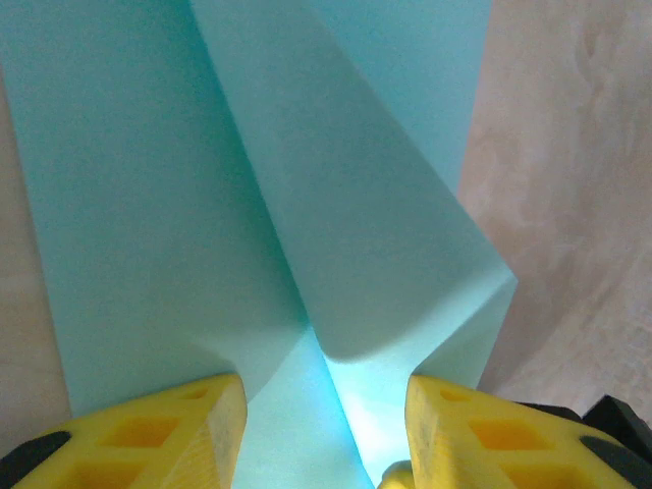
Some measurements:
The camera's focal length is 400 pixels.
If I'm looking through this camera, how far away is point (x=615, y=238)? ~20.7 centimetres.
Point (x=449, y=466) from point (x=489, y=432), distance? ~1.2 centimetres.
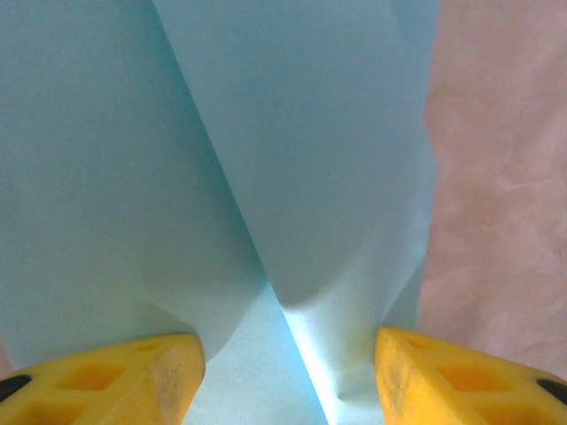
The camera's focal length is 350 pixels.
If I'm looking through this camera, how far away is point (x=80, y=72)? ~6.8 centimetres.
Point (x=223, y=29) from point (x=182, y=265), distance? ~5.0 centimetres.
